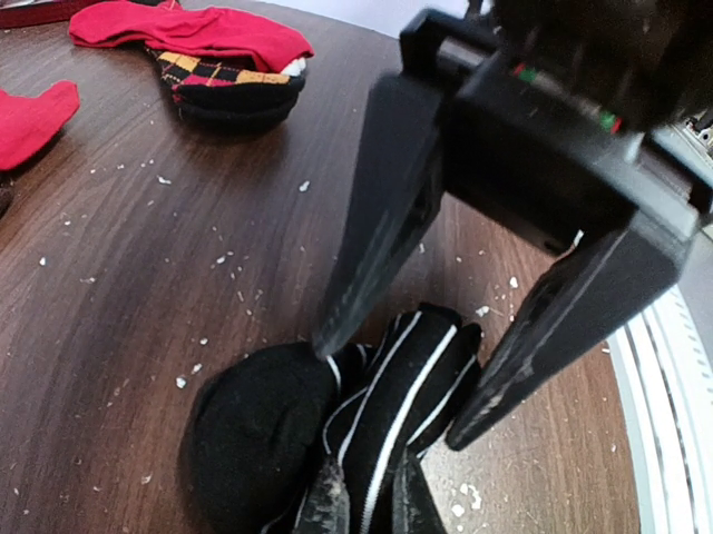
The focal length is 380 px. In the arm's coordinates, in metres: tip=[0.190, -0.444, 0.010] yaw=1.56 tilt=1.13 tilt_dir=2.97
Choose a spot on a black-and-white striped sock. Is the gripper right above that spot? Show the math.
Black-and-white striped sock: pixel (267, 433)
Spot straight below the gripper: (370, 468)
Gap right in the image ≈ -0.029 m
Gap up in the image ≈ 0.008 m
Image right, in the arm's axes = (cos(yaw), sin(yaw)) = (cos(1.56), sin(1.56)) = (0.011, 1.000)
Image up, in the arm's axes = (-sin(yaw), cos(yaw)) = (-1.000, 0.011)
Move = gap right × image right + gap up × image up = -0.029 × (0.011, 1.000) + 0.008 × (-1.000, 0.011) = (-0.008, -0.029) m
Goal = tip + move = (0.190, -0.444) + (-0.008, -0.029) = (0.182, -0.473) m
Distance to move = √((-0.008)² + (-0.029)²) = 0.030 m
Lined up (within 0.02 m)? 0.030 ≥ 0.02, so no
